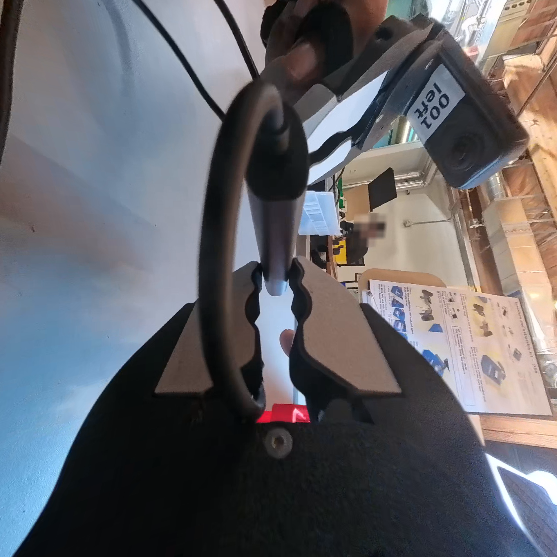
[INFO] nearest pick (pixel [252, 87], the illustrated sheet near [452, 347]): Pixel [252, 87]
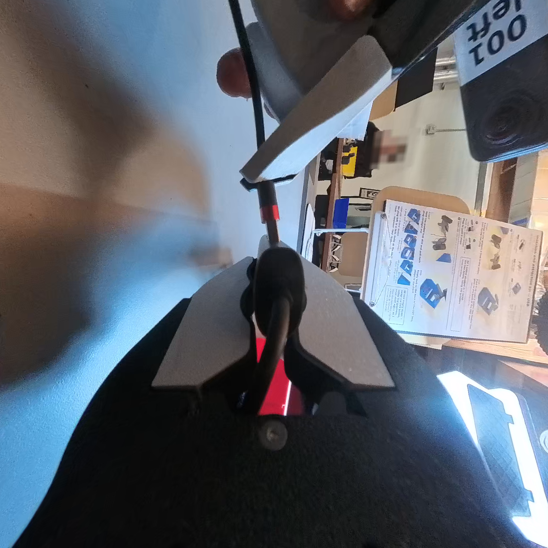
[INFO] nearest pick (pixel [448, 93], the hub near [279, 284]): The hub near [279, 284]
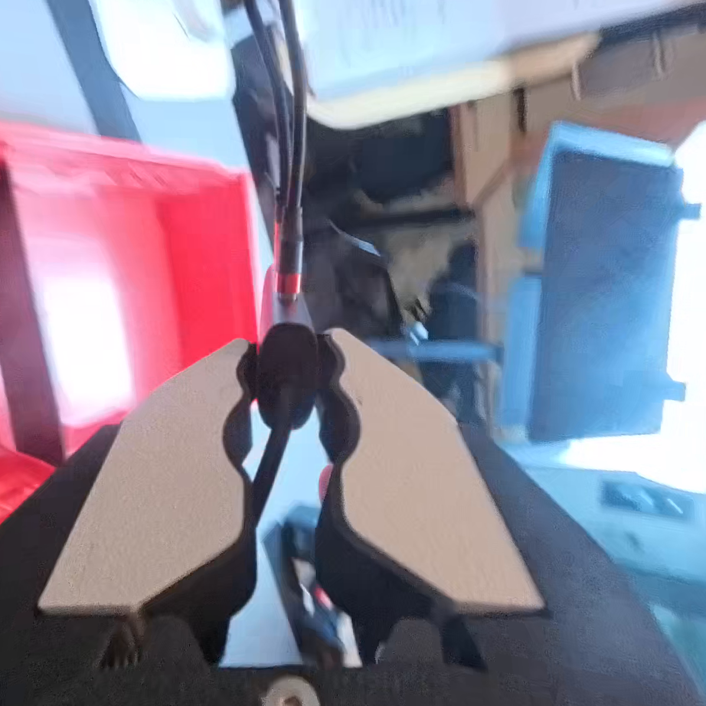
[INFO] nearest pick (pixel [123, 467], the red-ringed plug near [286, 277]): Pixel [123, 467]
